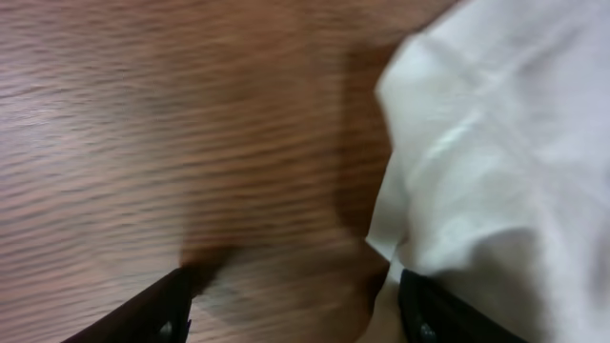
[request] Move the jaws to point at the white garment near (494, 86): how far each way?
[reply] Right: 5.4 centimeters; up: 5.7 centimeters
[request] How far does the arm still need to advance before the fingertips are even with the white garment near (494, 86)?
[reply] Around 1.7 centimeters
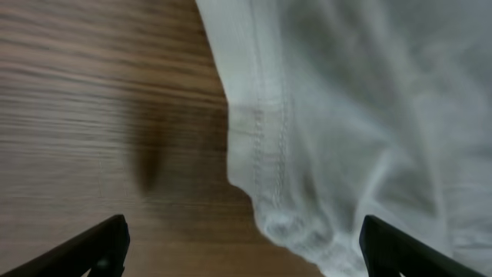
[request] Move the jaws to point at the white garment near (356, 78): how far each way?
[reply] Right: 3.7 centimeters; up: 5.4 centimeters
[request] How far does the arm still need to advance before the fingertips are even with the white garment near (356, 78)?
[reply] Around 1.2 centimeters
